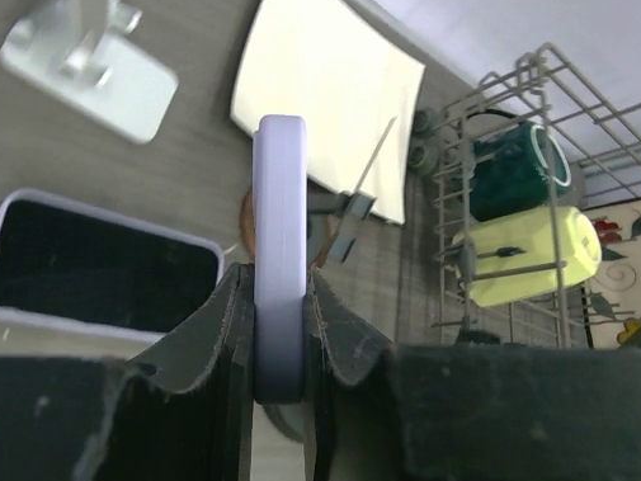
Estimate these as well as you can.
[request] What depth would a depth sensor at the camera report for the surface at [394, 268]?
[reply] I'd estimate 51.1 cm.
[request] What depth would a depth sensor at the camera report for the surface at [612, 141]?
[reply] I'd estimate 82.2 cm.
[request] What depth would a depth sensor at the camera report for the surface at [64, 113]?
[reply] I'd estimate 31.8 cm.
